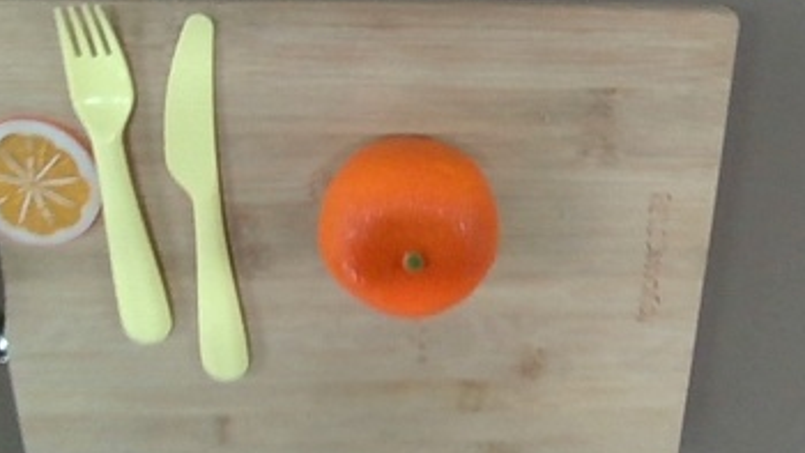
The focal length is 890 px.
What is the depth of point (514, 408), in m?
0.450
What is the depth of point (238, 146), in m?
0.389
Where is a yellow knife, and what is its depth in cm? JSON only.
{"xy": [192, 155], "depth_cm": 38.6}
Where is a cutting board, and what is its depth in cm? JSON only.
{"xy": [589, 109], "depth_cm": 39.4}
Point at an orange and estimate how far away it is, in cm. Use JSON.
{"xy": [410, 219], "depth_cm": 34.9}
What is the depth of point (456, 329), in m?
0.430
